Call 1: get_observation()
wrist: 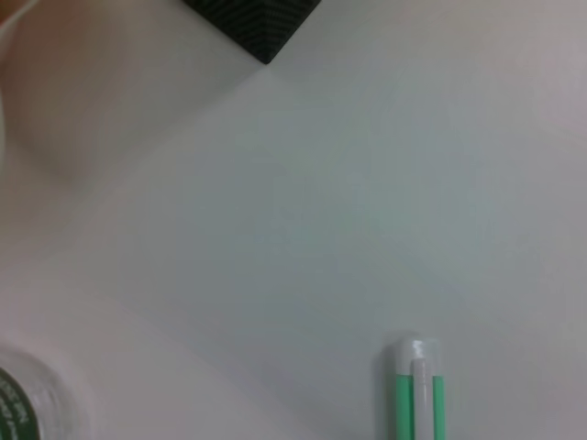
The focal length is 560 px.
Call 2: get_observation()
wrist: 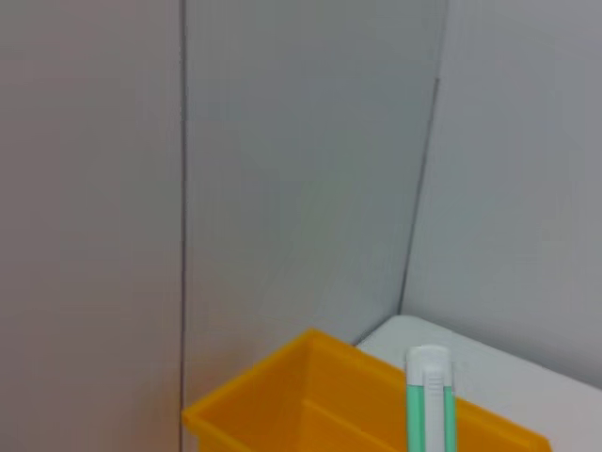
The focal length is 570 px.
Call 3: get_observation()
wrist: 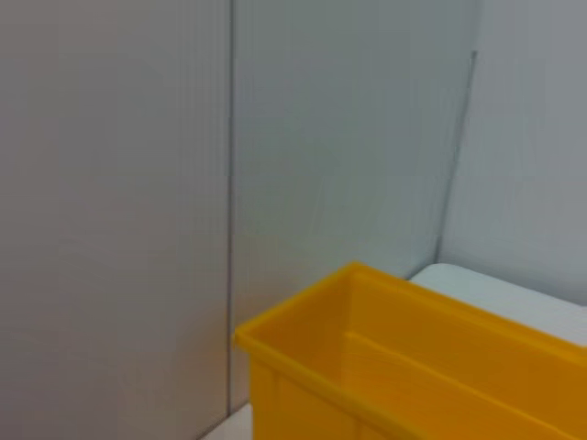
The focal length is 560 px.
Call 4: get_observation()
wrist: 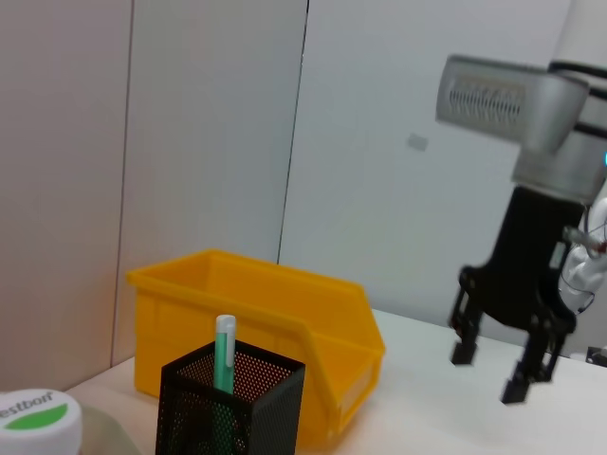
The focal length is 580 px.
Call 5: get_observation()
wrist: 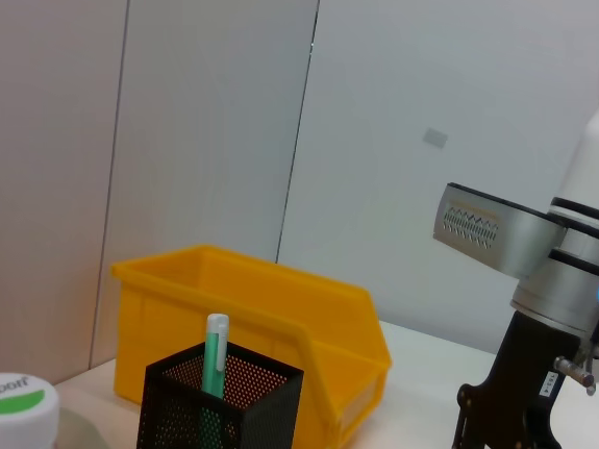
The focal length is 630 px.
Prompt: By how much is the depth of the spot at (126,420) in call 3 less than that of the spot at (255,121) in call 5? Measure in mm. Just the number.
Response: 440

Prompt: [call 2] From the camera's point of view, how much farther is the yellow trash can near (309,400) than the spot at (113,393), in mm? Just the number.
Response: 102

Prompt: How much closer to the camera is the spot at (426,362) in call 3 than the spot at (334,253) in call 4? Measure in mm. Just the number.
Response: 519

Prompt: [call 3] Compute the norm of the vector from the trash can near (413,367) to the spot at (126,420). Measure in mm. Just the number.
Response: 213

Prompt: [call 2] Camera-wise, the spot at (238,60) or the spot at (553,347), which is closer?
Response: spot at (238,60)

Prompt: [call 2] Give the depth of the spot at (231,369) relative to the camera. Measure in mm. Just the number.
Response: 466

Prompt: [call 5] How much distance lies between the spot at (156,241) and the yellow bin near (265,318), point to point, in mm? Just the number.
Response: 226

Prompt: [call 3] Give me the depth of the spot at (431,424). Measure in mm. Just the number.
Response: 431

